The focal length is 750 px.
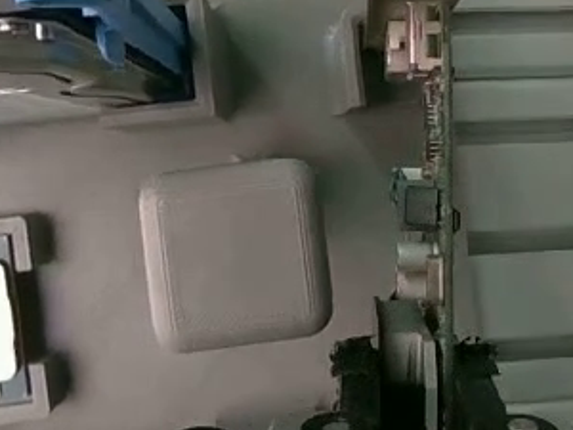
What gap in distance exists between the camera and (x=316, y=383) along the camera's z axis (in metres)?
0.267

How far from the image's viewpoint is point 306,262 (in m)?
0.124

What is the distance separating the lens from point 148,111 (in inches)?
8.88

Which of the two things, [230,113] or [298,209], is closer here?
[298,209]

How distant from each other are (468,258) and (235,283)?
16.3 cm

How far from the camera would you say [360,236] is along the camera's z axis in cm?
26.3

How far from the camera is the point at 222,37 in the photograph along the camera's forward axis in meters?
0.253

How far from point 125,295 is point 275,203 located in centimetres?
15.4

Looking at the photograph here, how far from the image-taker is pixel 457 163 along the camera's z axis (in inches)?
10.47

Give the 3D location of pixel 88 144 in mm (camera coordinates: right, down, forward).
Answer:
(-66, -24, 261)

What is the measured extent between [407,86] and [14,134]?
0.439 feet

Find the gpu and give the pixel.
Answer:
(426,146)

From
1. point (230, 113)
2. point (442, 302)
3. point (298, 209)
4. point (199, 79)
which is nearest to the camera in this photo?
point (298, 209)

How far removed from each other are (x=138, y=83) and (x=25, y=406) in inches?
4.90

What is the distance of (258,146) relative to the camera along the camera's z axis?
0.261 metres

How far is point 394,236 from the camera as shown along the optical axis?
0.260m

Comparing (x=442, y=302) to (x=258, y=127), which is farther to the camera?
(x=258, y=127)

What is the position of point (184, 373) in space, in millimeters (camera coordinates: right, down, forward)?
(-34, 54, 268)
